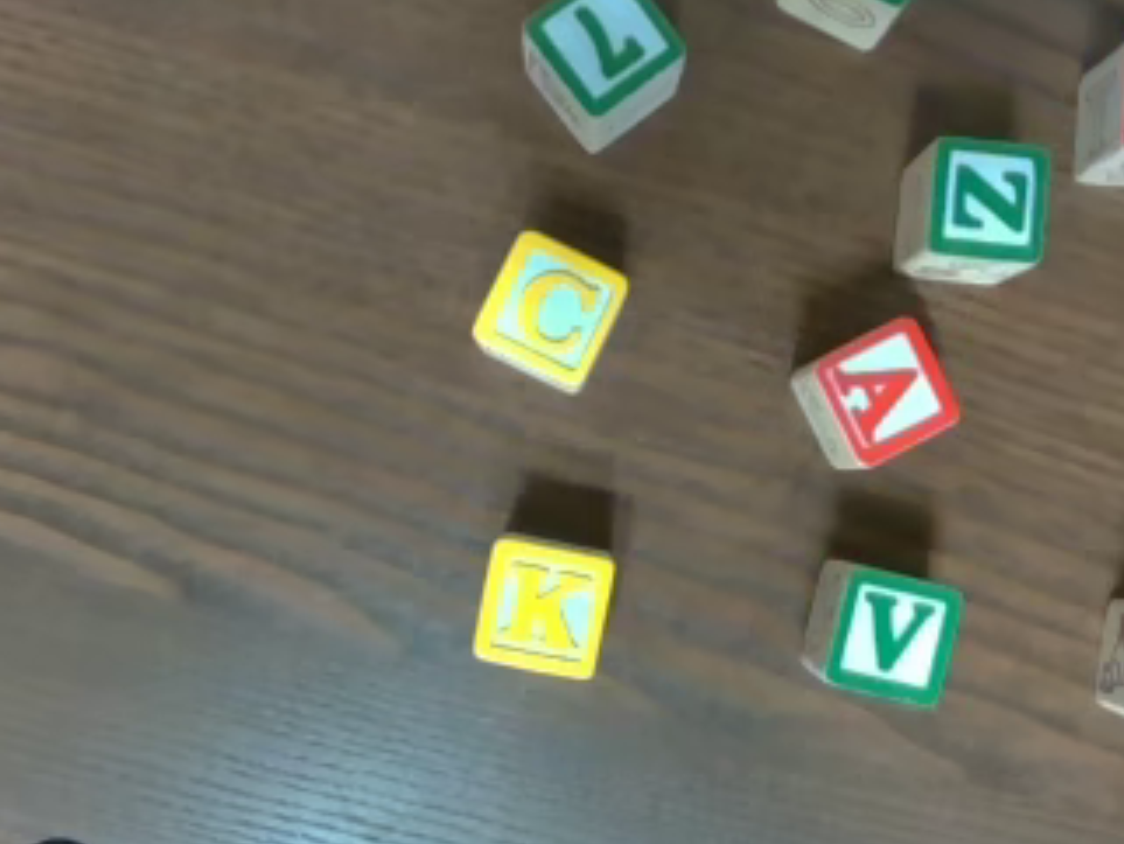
(1) camera frame: the location of the yellow block located at (554, 295) relative to the small wooden cube located at (604, 47), as left/right, up/down, forward/back distances? I need it in centimeters. Positive means right and up and forward.
Solution: [-1.2, -6.0, +0.1]
(2) Would a 4 cm gap between the fingers be wide enough for the yellow block located at (554, 295)? (yes/no)
Solution: Yes.
